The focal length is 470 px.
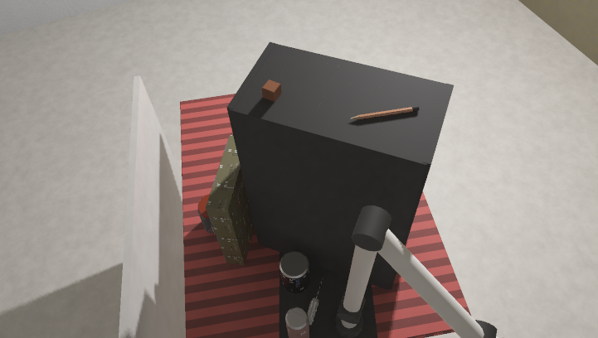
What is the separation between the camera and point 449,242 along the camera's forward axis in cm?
236.4

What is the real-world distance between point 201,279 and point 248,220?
0.204 m

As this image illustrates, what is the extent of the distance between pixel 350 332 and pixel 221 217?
0.423 meters

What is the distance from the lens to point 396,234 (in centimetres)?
101.5

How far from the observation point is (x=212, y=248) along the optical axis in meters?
1.347

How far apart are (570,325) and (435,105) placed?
5.746 feet

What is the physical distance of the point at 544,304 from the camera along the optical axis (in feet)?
7.110

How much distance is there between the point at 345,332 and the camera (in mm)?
1164

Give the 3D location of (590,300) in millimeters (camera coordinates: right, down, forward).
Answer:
(1327, 599, 2171)

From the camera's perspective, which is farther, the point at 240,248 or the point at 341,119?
the point at 240,248

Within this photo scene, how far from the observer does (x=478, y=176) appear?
8.481 ft

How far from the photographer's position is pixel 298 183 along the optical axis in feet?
3.298

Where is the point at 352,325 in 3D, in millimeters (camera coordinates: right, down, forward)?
(128, 377, 1150)

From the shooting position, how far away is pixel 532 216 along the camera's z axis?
243.1 cm

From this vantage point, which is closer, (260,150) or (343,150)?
(343,150)

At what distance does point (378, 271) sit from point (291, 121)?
0.517 m
